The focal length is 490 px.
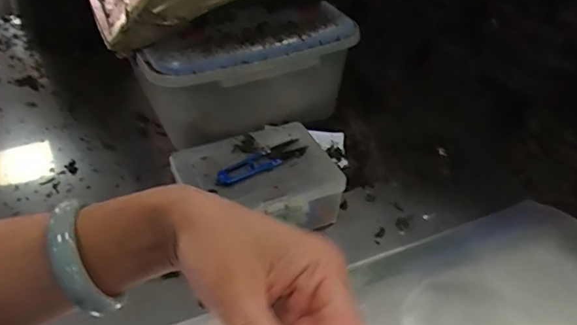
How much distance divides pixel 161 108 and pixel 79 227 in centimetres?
37.9

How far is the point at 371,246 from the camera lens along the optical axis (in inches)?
22.72

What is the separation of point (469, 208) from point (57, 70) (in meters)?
0.680

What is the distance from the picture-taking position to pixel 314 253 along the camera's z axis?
8.85 inches

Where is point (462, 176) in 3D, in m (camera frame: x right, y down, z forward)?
(0.239, 0.020, 0.692)

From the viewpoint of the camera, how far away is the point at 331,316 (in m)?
0.210

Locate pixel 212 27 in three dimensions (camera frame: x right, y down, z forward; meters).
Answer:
(-0.092, -0.164, 0.591)

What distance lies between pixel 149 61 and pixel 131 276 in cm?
35.0

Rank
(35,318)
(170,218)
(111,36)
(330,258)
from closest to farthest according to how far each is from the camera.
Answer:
(330,258)
(170,218)
(35,318)
(111,36)

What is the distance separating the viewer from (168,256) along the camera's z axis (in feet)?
0.904

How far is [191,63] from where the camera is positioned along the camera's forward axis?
22.04 inches

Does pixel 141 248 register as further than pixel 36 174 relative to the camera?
No

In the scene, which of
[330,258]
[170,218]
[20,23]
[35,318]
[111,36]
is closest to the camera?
[330,258]

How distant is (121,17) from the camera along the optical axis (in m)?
0.517

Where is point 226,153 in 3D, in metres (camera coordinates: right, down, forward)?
(-0.074, -0.010, 0.583)

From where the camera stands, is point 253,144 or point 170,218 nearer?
point 170,218

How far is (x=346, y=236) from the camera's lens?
585mm

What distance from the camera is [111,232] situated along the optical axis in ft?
0.882

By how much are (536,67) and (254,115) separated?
14.40 inches

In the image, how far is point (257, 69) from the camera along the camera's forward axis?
59.9 centimetres

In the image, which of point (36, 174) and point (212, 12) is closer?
point (212, 12)

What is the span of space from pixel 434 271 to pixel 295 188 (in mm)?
173

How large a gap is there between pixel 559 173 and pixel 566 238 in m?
0.086
